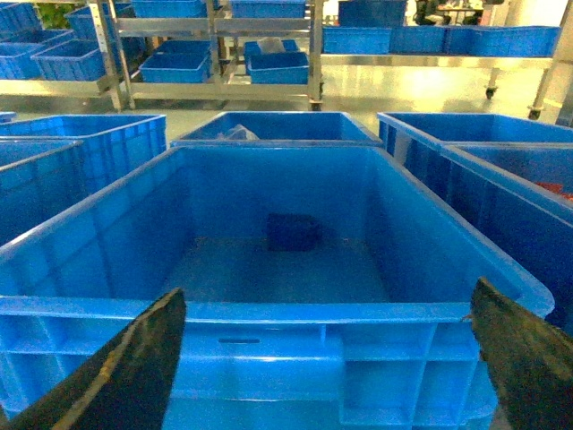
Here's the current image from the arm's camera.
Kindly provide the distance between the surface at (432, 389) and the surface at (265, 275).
About 0.335 m apart.
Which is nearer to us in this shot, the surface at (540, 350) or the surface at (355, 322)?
Going with the surface at (540, 350).
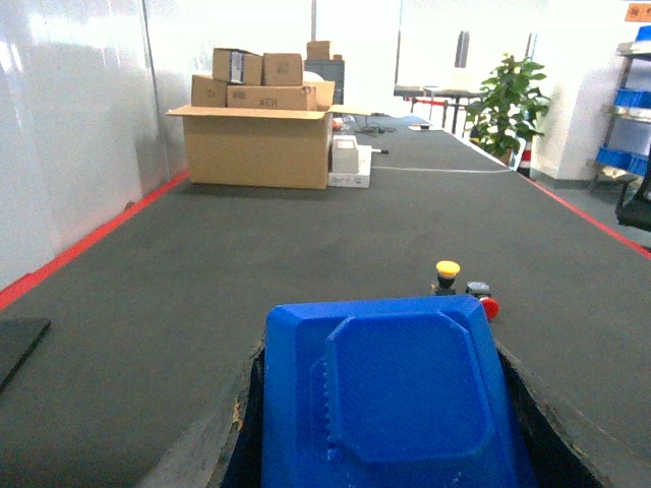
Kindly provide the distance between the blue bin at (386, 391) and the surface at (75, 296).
About 0.805 m apart.
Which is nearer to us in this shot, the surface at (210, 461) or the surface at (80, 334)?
Going with the surface at (210, 461).
